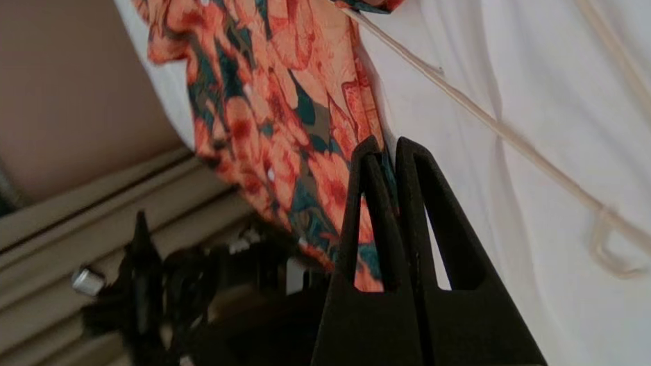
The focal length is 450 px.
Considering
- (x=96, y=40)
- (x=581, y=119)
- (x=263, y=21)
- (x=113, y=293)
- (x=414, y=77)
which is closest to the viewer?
(x=581, y=119)

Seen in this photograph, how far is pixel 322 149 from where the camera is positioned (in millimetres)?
408

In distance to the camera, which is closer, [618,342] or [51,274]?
[618,342]

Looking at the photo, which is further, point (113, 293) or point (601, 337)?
point (113, 293)

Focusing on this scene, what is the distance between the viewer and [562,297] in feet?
0.768

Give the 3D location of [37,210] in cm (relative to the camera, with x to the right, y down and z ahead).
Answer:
(-97.6, 9.4, 158.2)

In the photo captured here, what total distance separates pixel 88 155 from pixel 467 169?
1671mm

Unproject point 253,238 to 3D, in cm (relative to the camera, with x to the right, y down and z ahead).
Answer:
(-14.3, 11.2, 91.3)

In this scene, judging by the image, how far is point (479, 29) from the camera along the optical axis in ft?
0.642

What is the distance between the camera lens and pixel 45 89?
1.532 metres

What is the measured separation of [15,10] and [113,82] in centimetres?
34.1

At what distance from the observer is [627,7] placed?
5.44 inches

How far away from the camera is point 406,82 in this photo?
26.2cm

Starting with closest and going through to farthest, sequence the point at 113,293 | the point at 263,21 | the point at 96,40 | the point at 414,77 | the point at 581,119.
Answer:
the point at 581,119
the point at 414,77
the point at 263,21
the point at 113,293
the point at 96,40

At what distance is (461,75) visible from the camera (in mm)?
219

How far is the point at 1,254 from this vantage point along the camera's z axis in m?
1.538

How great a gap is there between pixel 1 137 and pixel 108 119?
12.51 inches

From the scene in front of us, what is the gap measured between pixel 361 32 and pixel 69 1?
5.211 feet

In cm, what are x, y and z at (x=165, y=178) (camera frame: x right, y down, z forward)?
(-60.2, -1.7, 173.1)

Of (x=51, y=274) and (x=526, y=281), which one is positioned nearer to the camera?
(x=526, y=281)

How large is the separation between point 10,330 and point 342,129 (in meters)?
1.692

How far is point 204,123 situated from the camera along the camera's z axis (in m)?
0.696

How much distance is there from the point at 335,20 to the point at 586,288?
211mm
